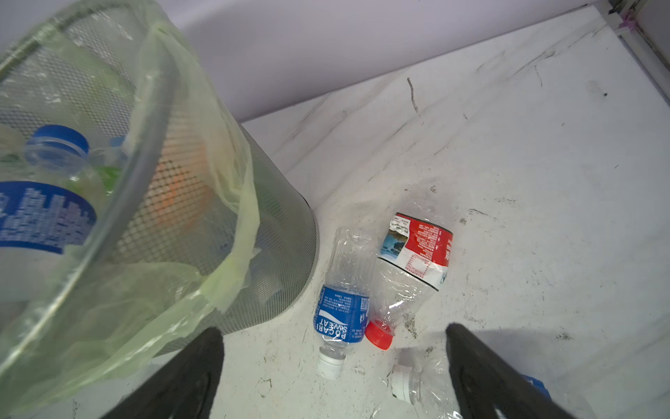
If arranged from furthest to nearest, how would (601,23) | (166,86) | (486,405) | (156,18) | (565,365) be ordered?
(601,23)
(565,365)
(156,18)
(166,86)
(486,405)

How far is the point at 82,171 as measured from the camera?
16.6 cm

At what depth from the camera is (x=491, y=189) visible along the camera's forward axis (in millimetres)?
317

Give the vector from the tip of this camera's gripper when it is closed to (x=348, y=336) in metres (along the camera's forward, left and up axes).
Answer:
(0.168, -0.019, -0.087)

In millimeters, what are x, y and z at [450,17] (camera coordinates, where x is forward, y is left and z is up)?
(376, -192, 279)

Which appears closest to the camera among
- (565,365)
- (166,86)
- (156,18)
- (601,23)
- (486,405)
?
(486,405)

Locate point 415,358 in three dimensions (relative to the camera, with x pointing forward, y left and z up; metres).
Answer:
(0.284, -0.102, -0.174)

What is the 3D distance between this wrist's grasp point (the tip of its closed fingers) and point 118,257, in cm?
9.4

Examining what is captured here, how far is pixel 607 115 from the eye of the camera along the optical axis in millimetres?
303

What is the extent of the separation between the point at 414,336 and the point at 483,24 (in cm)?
46.9

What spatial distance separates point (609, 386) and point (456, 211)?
0.208 metres

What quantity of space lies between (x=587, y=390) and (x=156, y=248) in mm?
390

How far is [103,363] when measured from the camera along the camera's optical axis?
0.363ft

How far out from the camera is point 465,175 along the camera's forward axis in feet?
1.092

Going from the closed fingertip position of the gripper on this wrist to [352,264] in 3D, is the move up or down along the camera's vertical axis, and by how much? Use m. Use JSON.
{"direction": "down", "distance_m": 0.030}

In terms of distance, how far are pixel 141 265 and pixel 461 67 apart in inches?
18.67

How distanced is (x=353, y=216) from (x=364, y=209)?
2.0 centimetres

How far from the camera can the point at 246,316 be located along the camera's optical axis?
9.40 inches

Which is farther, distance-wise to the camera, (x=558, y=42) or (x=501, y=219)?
(x=558, y=42)

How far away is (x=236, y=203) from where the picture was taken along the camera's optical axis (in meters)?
0.147

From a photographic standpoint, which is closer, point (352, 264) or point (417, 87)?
point (352, 264)

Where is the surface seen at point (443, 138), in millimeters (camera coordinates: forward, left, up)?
(360, -172, 94)

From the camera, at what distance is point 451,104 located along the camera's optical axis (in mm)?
372

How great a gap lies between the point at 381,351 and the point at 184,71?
327mm

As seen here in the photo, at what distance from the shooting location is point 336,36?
1.269 ft

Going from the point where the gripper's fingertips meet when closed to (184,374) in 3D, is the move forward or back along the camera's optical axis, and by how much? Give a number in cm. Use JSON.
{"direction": "back", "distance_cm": 2.1}

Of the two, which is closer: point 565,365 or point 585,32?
point 565,365
